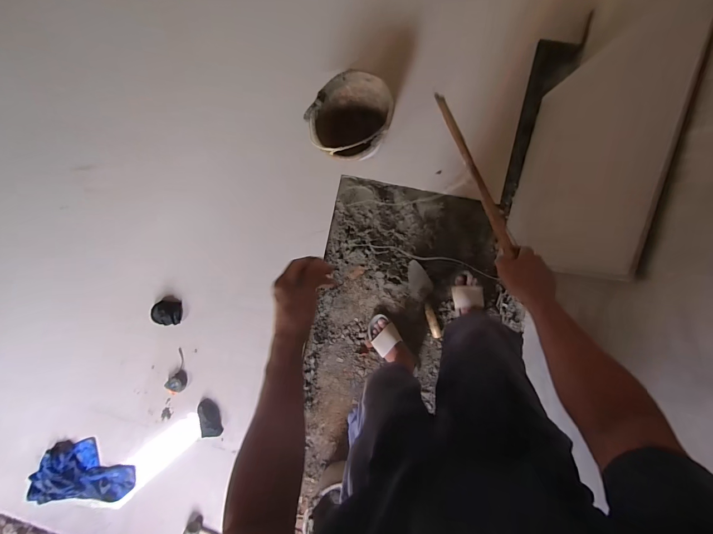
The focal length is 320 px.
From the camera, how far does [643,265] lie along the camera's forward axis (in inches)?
23.39

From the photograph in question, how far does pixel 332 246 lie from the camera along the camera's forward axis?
126.9cm

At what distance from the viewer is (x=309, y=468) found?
1.285 m

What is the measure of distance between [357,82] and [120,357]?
154.4 cm

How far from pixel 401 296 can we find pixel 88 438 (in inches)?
58.27

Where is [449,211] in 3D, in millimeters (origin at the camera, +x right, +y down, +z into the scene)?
(350, -211, 1213)

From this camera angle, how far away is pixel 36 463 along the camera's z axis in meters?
1.453

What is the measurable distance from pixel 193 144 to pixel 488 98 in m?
1.706

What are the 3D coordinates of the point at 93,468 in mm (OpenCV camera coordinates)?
(-1126, 864, 1375)

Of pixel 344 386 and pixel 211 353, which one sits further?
pixel 211 353

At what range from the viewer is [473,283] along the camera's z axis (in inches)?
44.68

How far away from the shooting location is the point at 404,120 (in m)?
1.177

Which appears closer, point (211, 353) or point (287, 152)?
point (211, 353)

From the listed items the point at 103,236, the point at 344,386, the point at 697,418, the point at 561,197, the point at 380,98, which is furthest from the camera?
the point at 103,236

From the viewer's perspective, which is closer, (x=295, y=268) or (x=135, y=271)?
(x=295, y=268)

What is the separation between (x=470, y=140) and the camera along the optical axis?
3.835 ft

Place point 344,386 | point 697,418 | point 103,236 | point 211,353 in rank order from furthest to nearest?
point 103,236 > point 211,353 > point 344,386 > point 697,418

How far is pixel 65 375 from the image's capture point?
59.79 inches

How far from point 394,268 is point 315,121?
57.7 cm

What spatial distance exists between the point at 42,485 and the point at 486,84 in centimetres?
245.1

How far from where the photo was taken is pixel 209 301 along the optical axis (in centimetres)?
142.8

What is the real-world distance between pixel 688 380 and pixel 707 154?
0.349 m

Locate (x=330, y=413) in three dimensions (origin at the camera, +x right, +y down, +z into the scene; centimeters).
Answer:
(-10.4, 59.1, 129.4)
